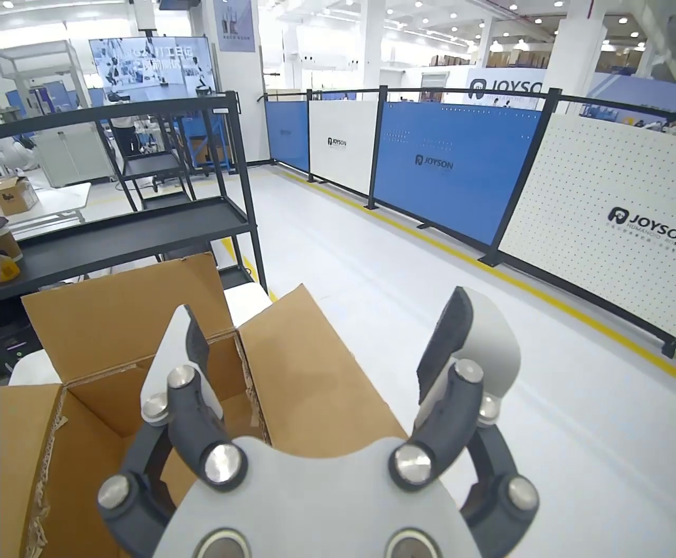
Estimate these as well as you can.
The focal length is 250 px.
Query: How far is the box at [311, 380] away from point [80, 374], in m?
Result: approx. 0.298 m
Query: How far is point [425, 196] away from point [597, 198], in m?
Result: approx. 1.263 m
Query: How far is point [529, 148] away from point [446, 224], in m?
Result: approx. 0.855 m
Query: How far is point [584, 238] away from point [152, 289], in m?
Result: approx. 2.215 m
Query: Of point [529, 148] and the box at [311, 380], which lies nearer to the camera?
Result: the box at [311, 380]
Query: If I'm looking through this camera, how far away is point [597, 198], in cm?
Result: approx. 141.3 cm
